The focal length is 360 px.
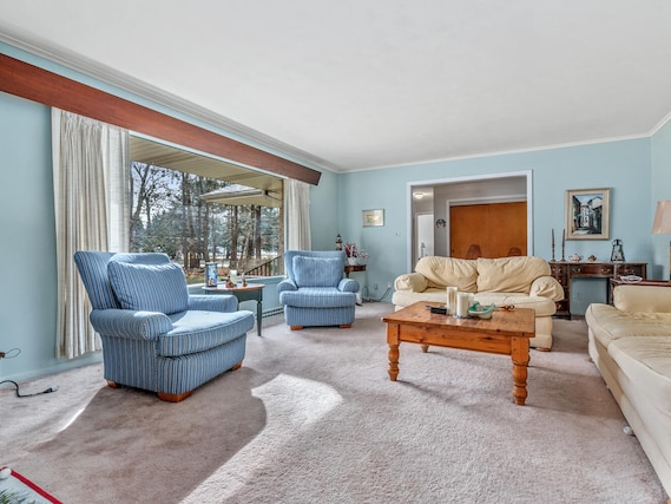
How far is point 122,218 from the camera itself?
124 inches

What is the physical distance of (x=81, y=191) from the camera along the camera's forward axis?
2.83 m

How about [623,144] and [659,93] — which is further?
[623,144]

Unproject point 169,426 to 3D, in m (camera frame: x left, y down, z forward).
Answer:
(0.88, 0.93, 1.90)

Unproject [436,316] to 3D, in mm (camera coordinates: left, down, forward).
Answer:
(-734, 470, 2592)

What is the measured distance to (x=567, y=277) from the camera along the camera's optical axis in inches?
179

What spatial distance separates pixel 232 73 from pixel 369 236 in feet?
13.0

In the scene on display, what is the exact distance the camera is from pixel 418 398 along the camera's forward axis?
2233 millimetres

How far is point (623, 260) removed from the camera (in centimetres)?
464

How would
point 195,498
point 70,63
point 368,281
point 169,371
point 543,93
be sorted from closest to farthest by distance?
1. point 195,498
2. point 169,371
3. point 70,63
4. point 543,93
5. point 368,281

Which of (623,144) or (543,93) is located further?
(623,144)

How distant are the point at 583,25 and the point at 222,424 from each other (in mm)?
3298

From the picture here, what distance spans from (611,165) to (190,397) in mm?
5600

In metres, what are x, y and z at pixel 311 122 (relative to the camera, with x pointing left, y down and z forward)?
(0.27, -1.50, 4.12)

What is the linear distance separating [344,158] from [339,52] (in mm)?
3156

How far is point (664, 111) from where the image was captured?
12.5ft

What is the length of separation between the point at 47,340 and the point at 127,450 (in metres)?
1.59

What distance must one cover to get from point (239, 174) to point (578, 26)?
3.85 meters

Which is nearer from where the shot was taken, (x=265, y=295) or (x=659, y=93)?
(x=659, y=93)

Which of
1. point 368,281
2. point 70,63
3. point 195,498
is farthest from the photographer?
point 368,281

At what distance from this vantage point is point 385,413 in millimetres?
2031

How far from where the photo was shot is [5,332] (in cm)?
246

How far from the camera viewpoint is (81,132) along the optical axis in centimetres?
286
